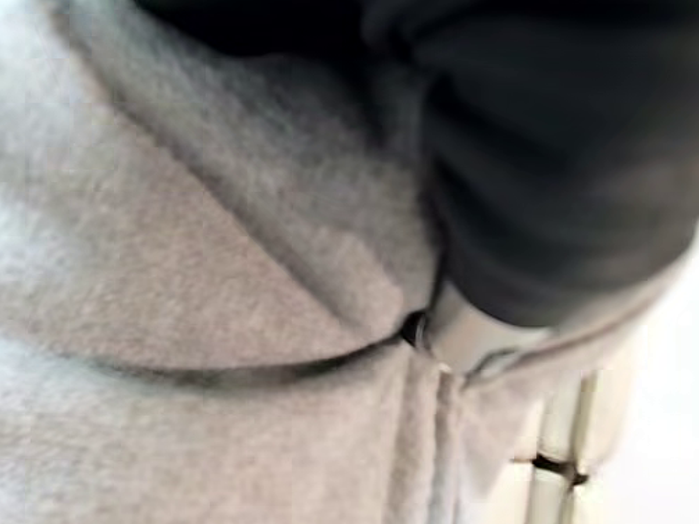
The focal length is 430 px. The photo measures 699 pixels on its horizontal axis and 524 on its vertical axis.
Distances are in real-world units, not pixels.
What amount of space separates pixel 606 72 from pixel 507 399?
0.256 feet

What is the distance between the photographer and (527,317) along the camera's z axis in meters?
0.07

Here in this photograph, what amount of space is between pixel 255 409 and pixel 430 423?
4.3 centimetres

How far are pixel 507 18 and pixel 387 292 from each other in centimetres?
4.3

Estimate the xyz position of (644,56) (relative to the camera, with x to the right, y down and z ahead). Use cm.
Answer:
(3.0, -2.1, 4.2)

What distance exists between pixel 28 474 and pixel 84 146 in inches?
2.07

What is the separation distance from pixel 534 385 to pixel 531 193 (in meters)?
0.06

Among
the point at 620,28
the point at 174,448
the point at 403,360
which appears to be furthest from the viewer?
the point at 403,360

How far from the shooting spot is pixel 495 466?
0.352 ft

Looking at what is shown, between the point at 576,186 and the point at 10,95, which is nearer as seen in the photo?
the point at 576,186

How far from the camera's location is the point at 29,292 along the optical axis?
7.4 cm

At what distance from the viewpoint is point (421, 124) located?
2.65 inches

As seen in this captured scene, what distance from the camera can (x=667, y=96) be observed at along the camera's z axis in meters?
0.04

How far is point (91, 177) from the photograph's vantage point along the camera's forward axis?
0.08 m

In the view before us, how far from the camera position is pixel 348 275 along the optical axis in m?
0.07

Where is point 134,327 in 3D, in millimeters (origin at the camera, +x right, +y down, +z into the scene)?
(-34, 10, 72)

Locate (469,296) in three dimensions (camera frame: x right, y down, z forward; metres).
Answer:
(0.021, 0.006, 0.074)

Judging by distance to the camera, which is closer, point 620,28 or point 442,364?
point 620,28

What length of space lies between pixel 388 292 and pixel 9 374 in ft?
0.20

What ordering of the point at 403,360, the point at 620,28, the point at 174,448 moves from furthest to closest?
the point at 403,360
the point at 174,448
the point at 620,28

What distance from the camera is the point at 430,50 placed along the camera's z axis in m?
0.06

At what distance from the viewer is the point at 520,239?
2.55 inches

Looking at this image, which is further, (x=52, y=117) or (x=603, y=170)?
(x=52, y=117)
